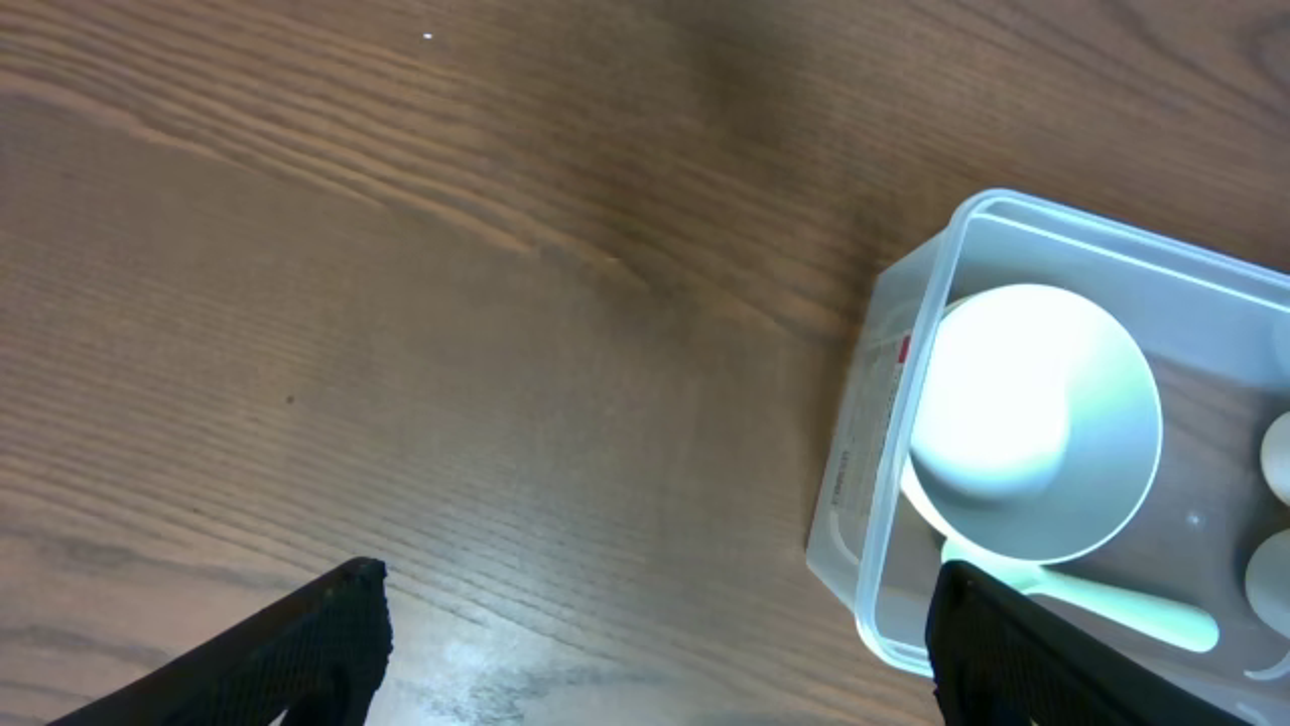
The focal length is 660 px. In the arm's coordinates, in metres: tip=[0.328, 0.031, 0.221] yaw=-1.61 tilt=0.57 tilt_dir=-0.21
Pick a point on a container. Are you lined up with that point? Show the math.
Container: pixel (1198, 303)
Going straight down, the gripper lands at: (597, 479)
Error right in the image ≈ 0.260 m
Error up in the image ≈ 0.083 m
Image right, in the arm's axes = (cos(yaw), sin(yaw)) = (cos(-1.61), sin(-1.61)) = (-0.039, -0.999)
Image up, in the arm's axes = (-sin(yaw), cos(yaw)) = (0.999, -0.039)
Move = error right * image right + error up * image up = 0.260 * (-0.039, -0.999) + 0.083 * (0.999, -0.039) = (0.073, -0.263) m
New position = tip + move = (0.328, 0.031) + (0.073, -0.263) = (0.401, -0.232) m
Length of the move = sqrt(0.073^2 + (-0.263)^2) = 0.273 m
Lined up (within 0.02 m)? 0.273 >= 0.02, so no
